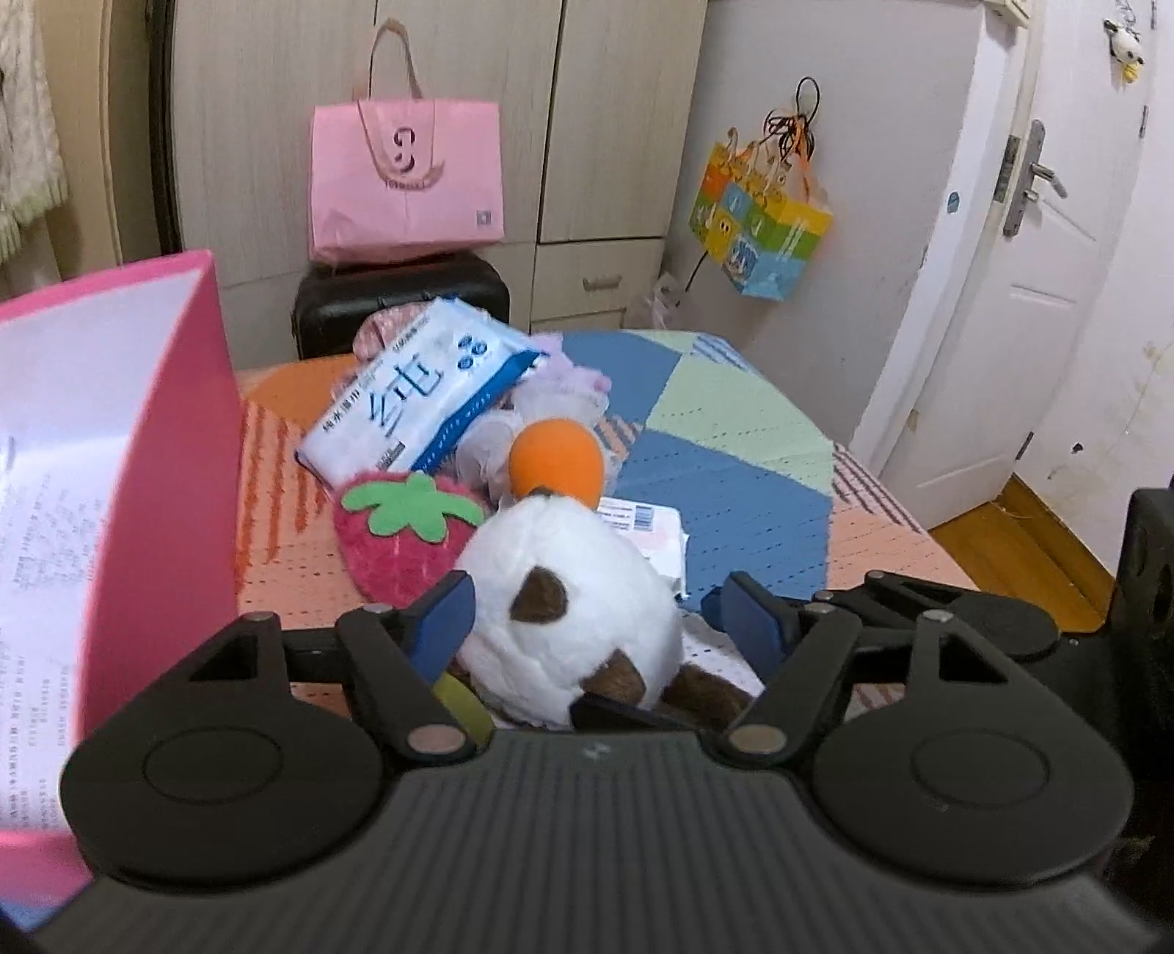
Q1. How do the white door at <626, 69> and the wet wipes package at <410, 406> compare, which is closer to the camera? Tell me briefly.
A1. Going with the wet wipes package.

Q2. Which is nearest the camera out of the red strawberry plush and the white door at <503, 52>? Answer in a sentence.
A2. The closer one is the red strawberry plush.

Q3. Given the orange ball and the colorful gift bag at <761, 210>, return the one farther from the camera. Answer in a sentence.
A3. The colorful gift bag is further away.

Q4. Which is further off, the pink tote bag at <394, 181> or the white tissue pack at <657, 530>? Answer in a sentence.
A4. That's the pink tote bag.

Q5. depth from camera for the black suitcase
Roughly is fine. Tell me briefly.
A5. Close to 74 centimeters.

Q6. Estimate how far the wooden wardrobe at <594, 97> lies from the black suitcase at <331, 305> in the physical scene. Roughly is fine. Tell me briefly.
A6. Somewhere around 65 centimeters.

